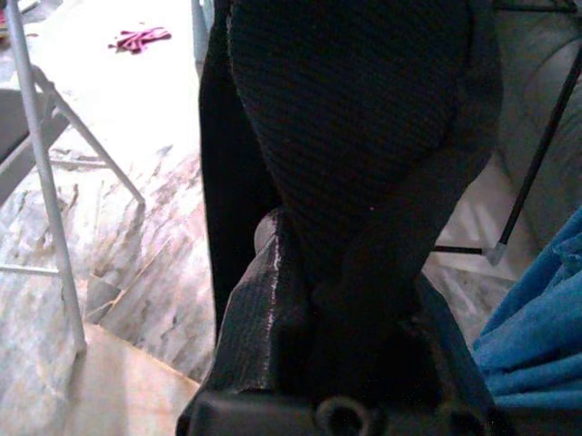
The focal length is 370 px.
What's the spatial distance between the black cloth at column 363, row 163 and pixel column 325, row 34? [metres] Round it. Return JSON.
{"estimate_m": 0.02}
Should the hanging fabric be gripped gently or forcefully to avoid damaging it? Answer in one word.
Gently
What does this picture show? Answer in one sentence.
A dark piece of fabric hangs close to the camera above a marble-patterned floor, with a thin-framed metal stand on the left and some blue denim on the right.
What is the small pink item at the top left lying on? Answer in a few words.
The floor
The black cloth at column 363, row 163 is how far from the camera? [metres] Round it. Return JSON.
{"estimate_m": 0.06}
Who is nearer to the camera, pixel column 112, row 314 or pixel column 325, row 34? Return JSON.
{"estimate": "pixel column 325, row 34"}
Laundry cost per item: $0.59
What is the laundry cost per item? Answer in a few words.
$0.59 per item
